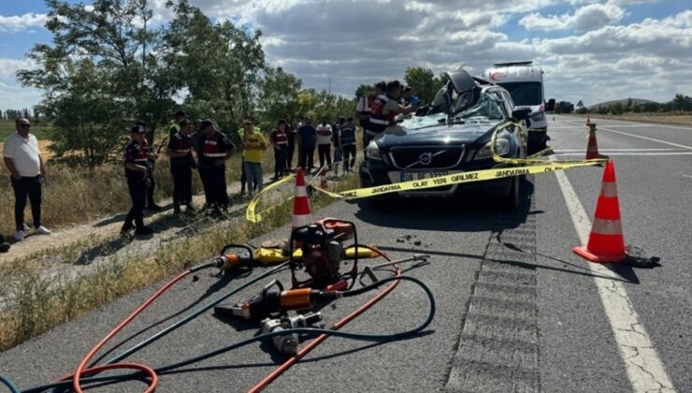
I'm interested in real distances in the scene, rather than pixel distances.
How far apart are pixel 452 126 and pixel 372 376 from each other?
17.2 ft

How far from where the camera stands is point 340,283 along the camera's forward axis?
4113 millimetres

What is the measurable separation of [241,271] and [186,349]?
1.60 metres

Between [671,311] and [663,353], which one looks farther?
[671,311]

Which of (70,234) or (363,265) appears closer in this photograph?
(363,265)

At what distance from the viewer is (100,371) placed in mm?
3002

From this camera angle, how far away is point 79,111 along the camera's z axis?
17.1m

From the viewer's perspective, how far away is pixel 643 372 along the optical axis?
9.07 feet

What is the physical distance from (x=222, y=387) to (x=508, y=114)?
263 inches

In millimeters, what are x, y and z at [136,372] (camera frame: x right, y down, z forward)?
(-1149, 969, 2994)

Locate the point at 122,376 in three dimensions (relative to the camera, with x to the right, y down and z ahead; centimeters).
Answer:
(-121, 98, 296)

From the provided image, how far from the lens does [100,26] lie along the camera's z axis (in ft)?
61.2

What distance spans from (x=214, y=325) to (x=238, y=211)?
559 centimetres

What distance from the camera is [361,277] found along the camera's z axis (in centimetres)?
440

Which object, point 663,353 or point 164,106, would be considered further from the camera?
point 164,106

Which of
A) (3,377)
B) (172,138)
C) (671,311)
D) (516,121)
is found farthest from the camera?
(172,138)

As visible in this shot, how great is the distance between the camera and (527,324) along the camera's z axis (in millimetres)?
3391

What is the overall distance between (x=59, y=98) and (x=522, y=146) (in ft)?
49.1

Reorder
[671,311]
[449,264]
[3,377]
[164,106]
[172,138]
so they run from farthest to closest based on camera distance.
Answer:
[164,106] → [172,138] → [449,264] → [671,311] → [3,377]

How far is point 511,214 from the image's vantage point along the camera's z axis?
22.6 ft

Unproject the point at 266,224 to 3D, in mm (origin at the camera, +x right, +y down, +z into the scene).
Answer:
(-1009, 348, 6875)

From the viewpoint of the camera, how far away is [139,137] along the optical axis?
27.7 feet

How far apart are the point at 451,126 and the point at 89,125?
13895 millimetres
